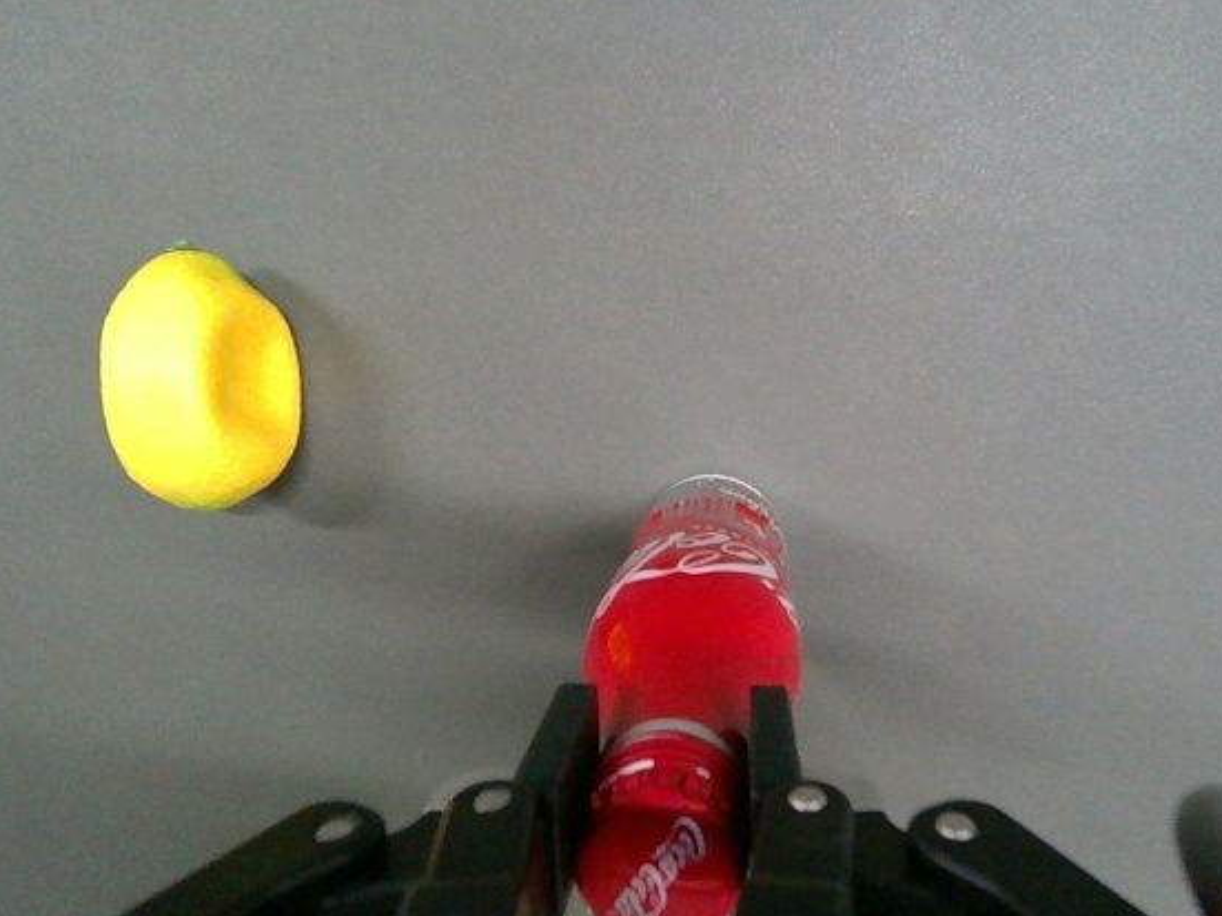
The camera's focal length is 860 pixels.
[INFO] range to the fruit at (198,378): 25.7 cm
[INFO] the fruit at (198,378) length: 8.3 cm
